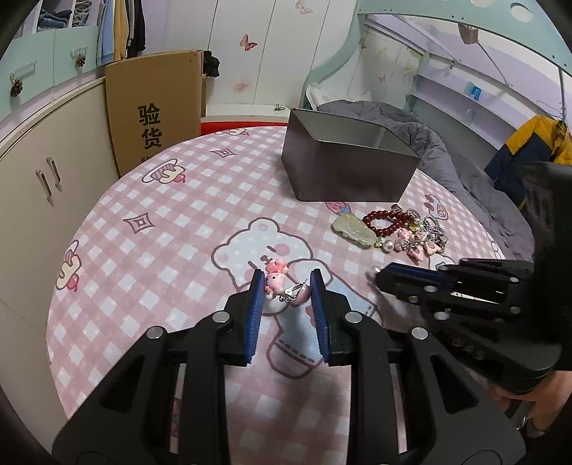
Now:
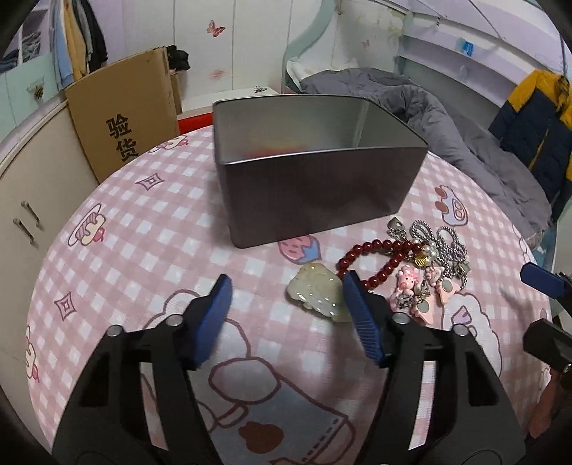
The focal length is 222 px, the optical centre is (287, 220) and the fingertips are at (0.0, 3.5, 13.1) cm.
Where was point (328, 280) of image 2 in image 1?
[357, 222]
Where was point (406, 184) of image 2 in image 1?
[403, 185]
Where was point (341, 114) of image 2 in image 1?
[365, 135]
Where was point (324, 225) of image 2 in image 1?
[352, 198]
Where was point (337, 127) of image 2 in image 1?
[361, 143]
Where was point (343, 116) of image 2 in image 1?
[366, 136]
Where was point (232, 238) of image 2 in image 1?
[296, 195]
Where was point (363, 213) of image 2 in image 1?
[375, 197]
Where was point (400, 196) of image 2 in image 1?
[399, 192]
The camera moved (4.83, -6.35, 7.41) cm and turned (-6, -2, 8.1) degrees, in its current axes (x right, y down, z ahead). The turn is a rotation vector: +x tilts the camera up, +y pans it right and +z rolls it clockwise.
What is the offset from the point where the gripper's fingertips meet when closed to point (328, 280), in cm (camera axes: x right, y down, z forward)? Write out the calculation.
Same point in image 1: (357, 222)
Lens distortion: small
Corrected for the turn = (357, 222) rotated by (6, 2, -8.1) degrees = (364, 188)
Disparity in y = 188 − 280 = -92 px
Pixels from centre = 188 − 220 = -32 px
Depth = (focal length × move down − pixels from centre × move ahead) / disparity = (222 × (-6.35) − (-32) × 7.41) / (-92) = (-1409.7 − (-237.12)) / (-92) = -1172.58 / (-92) = 12.7 cm
Right of the camera = (x − centre x) × depth / focal length = (328 − 287) × 12.7 / 222 = 2.3 cm
Down from the camera = (y − centre y) × depth / focal length = (280 − 220) × 12.7 / 222 = 3.4 cm
From the fingertips = (right, down, depth) − fingertips = (2.3, 3.4, 12.7) − (0.0, 3.5, 13.1) = (2.3, -0.1, -0.4) cm
If I closed now, would that point be between the fingertips? maybe
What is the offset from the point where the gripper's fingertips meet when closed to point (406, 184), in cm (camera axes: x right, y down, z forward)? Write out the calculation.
Same point in image 1: (403, 185)
Lens distortion: too large to triangulate
Depth ≈ 14.7 cm
Right of the camera ≈ 8.9 cm
Down from the camera ≈ -2.7 cm
From the fingertips = (right, down, depth) − fingertips = (8.9, -2.7, 14.7) − (0.0, 3.5, 13.1) = (8.9, -6.2, 1.6) cm
If I closed now, would that point be between the fingertips? no
